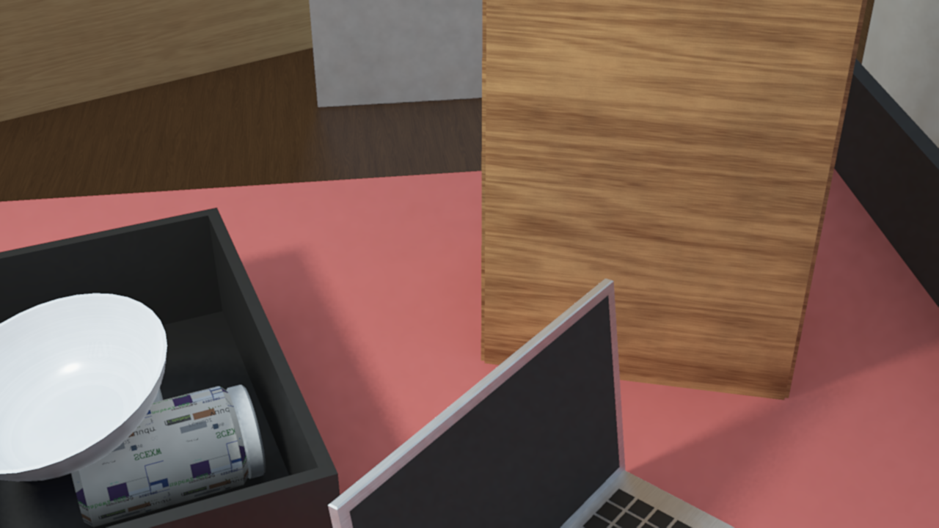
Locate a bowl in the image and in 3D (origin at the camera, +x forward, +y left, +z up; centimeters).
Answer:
(75,382), at (98.8, 32.8, -9.8)

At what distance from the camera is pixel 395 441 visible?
1072mm

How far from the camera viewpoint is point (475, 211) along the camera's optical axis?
139.2 cm

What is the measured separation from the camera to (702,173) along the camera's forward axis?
3.279 ft

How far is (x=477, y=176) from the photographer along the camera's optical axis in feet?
4.79

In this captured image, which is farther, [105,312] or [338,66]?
[338,66]

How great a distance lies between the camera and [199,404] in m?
0.98

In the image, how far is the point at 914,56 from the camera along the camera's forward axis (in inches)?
79.60

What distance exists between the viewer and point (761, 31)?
36.24 inches

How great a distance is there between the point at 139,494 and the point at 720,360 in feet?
1.74

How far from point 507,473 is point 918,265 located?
24.41 inches

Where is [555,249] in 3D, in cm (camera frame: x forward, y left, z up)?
(107.1, -7.8, 1.3)

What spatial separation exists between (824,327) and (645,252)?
266 mm

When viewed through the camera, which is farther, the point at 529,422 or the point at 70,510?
the point at 70,510

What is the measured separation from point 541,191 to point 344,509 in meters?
0.40

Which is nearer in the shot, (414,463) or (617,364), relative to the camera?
(414,463)

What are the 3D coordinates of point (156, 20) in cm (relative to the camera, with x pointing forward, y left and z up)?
(341.3, 89.8, 69.8)

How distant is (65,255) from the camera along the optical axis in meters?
1.12
